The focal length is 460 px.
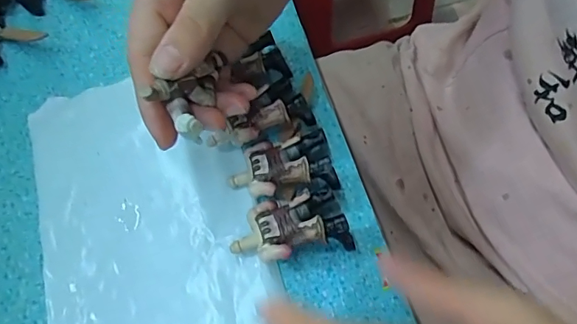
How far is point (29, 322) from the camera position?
0.233 m

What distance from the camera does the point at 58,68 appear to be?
11.87 inches

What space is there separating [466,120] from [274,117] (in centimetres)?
18.9

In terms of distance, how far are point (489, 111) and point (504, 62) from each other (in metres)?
0.042

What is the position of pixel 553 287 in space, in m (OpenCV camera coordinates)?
(0.186, 0.088, 0.320)

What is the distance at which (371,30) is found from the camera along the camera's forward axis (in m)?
1.257

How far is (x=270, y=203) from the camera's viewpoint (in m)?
0.244

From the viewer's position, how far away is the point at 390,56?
1.500 ft

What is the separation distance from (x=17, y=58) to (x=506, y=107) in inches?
13.81

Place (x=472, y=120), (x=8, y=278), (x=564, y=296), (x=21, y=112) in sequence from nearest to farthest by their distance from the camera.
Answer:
(x=8, y=278) → (x=21, y=112) → (x=564, y=296) → (x=472, y=120)

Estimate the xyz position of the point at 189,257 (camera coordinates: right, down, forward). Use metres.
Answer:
(-0.053, 0.051, 0.244)

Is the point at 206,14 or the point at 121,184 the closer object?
the point at 206,14

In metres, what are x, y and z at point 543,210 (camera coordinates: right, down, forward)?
(0.176, 0.034, 0.315)

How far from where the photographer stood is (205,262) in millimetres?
242

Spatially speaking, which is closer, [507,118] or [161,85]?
[161,85]

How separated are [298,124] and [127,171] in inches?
4.11

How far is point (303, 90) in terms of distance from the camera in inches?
10.64

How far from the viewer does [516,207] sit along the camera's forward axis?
0.326 metres

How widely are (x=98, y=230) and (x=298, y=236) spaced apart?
11.4 centimetres

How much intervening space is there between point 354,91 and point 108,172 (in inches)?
9.81

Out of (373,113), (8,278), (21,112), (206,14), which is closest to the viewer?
(206,14)

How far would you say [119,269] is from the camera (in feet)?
0.795
